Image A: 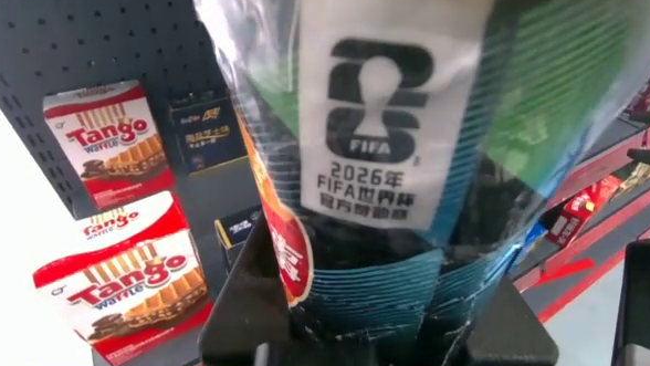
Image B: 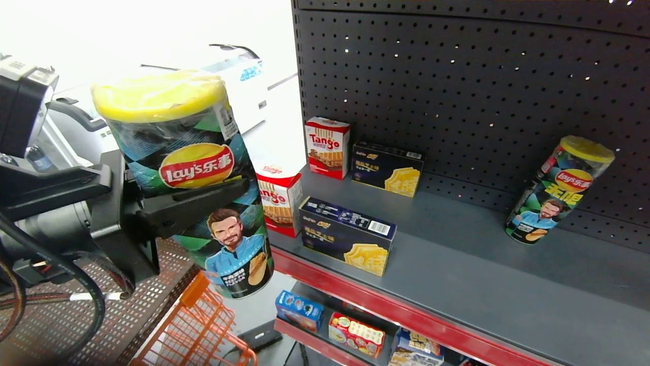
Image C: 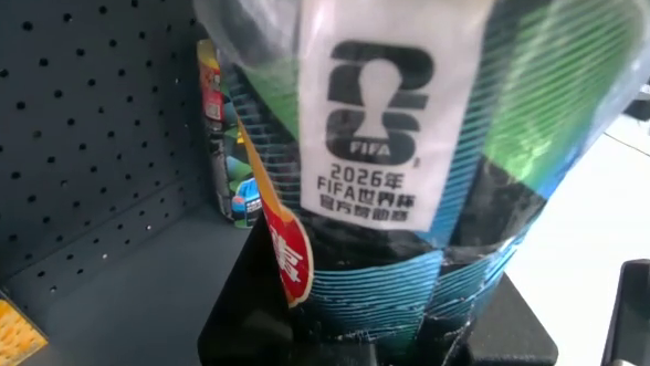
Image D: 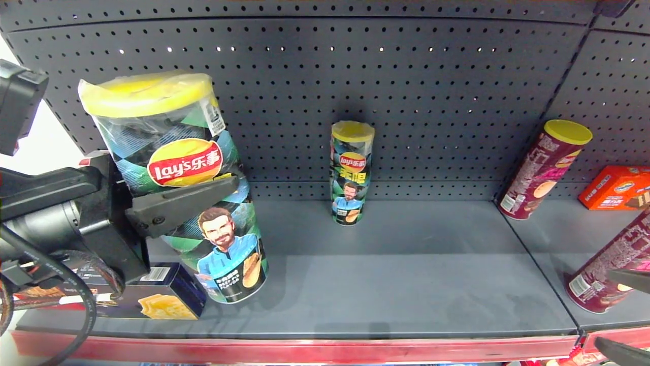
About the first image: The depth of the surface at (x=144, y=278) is 27.4cm.
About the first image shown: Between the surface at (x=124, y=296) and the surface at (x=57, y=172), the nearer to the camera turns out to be the surface at (x=124, y=296).
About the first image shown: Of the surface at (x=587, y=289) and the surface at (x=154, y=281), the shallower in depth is the surface at (x=154, y=281).
